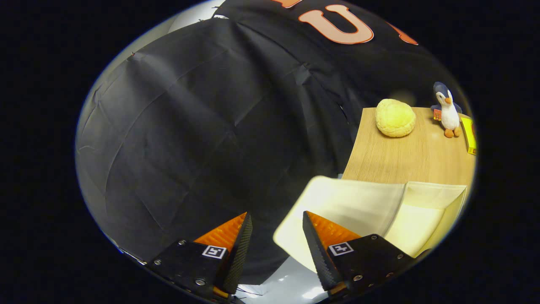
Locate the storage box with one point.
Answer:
(350, 202)

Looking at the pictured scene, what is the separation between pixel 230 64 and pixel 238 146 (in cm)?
44.2

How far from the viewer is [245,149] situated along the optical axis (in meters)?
0.58

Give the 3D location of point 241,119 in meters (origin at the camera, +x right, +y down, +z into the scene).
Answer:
(-0.135, -0.182, 0.552)

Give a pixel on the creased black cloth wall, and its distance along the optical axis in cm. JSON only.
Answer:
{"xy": [190, 127], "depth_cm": 43.5}

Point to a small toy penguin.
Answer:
(447, 110)

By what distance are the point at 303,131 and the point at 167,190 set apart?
2.478 ft

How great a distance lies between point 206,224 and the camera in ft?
1.67

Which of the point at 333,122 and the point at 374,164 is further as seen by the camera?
the point at 333,122

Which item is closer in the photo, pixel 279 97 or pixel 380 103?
pixel 380 103

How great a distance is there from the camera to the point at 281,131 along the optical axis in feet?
2.23

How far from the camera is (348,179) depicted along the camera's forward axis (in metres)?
0.44

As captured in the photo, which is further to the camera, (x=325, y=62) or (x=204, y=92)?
(x=325, y=62)

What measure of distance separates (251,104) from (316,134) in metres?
0.45

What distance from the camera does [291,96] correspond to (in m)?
0.68

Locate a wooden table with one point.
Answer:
(405,160)

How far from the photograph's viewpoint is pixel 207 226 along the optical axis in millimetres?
509

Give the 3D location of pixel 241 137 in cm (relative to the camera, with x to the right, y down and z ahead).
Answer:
(-13.5, -9.5, 56.5)

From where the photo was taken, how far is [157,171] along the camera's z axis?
372 millimetres

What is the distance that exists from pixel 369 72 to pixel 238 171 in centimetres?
85.7

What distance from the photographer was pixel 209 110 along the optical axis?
0.47m
